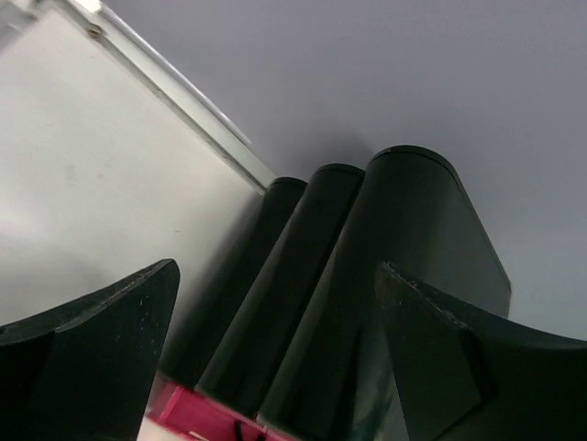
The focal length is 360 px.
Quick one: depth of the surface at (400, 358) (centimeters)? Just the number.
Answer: 11.7
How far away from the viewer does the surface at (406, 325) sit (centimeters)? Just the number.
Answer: 11.1
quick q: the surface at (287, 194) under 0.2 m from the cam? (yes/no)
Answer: No.
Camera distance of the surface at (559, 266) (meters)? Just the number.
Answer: 0.346
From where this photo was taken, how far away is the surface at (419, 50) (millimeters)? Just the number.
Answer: 218
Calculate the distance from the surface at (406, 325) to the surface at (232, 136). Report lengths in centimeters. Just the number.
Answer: 27.7
